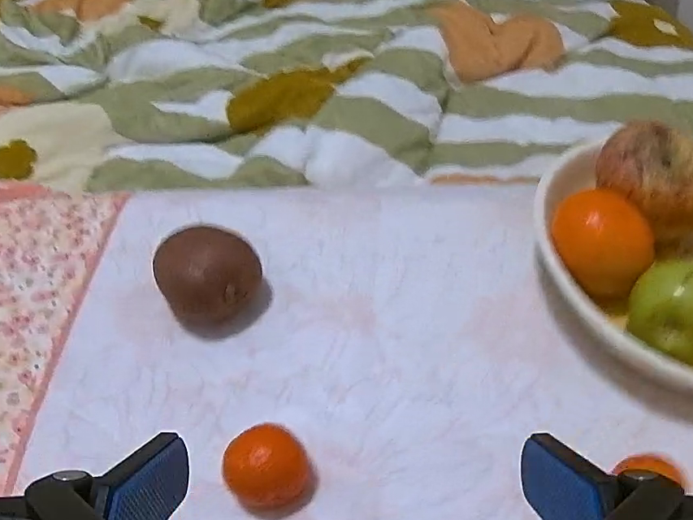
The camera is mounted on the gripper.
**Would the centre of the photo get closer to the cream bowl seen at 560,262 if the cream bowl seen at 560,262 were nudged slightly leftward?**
yes

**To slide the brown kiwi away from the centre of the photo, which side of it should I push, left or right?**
right

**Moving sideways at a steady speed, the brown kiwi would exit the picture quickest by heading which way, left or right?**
left

